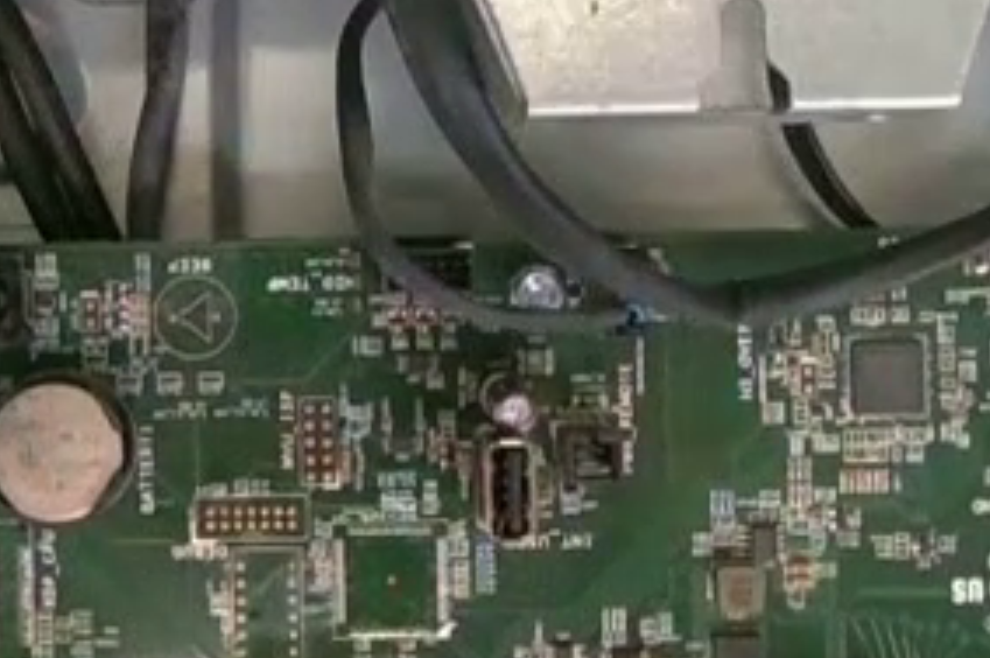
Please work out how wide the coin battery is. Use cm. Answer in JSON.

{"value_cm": 2}

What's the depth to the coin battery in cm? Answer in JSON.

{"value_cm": 20}

